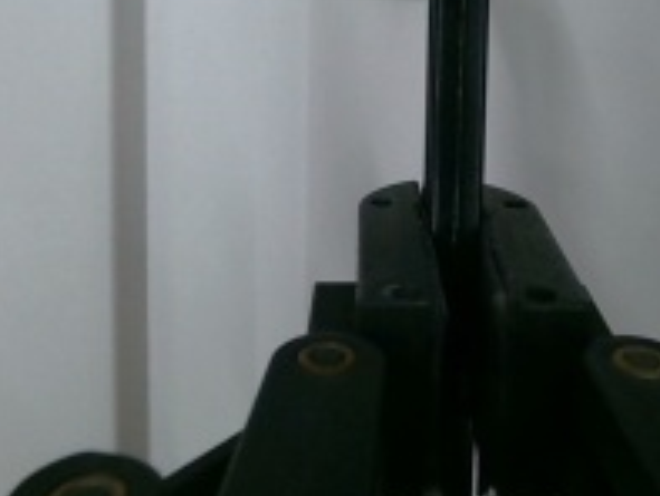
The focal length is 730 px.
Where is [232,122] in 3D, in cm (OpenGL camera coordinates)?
(-1.6, 2.1, -12.4)

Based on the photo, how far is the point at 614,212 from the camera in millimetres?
135

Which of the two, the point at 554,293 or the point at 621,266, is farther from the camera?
the point at 621,266

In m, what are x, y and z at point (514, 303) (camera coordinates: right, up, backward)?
(0.018, -0.005, -0.071)

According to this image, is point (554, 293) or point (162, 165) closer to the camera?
point (554, 293)

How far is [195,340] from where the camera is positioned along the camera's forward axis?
0.135m

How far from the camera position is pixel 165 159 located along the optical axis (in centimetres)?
12.4

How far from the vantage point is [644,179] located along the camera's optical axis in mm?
134

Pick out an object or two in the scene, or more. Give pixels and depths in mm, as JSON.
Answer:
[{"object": "thin handle", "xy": [457, 21], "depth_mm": 79}]

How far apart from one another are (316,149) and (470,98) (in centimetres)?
4.9

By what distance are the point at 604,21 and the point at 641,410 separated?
0.284 ft

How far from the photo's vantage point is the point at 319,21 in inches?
4.70

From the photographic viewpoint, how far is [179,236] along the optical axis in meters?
0.129

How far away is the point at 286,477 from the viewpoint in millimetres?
56

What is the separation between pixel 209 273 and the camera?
0.432ft

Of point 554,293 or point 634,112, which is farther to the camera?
point 634,112

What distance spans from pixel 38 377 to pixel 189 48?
63 mm
